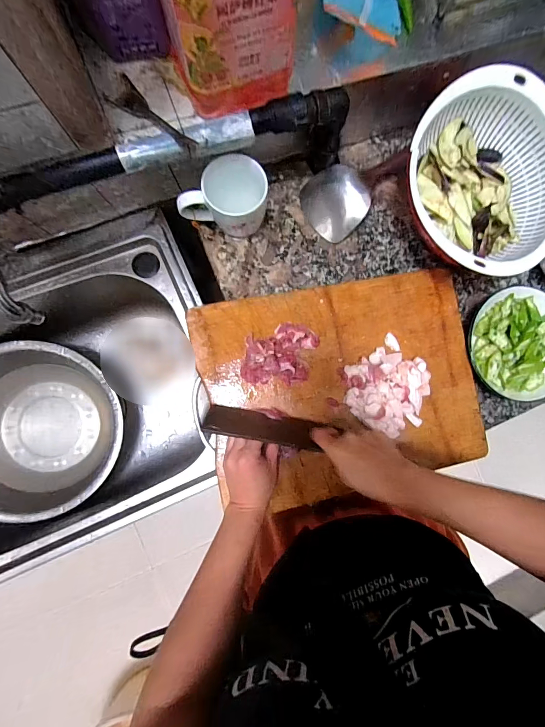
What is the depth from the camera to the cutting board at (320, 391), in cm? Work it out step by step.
Edge pixels: (208, 393), (464, 334)
Actual span across the line of sight ≈ 37.4 cm
Span in pixels = √((464 - 208)² + (393 - 334)²) = 263 px
Focal length ≈ 360 px
Depth = focal length × actual span / span in pixels = 360 × 37.4 / 263 = 51.2 cm
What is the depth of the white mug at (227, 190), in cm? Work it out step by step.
Edge pixels: (177, 197), (267, 197)
Actual span across the line of sight ≈ 12.0 cm
Span in pixels = 267 - 177 = 90 px
Depth = focal length × actual span / span in pixels = 360 × 12.0 / 90 = 48.0 cm
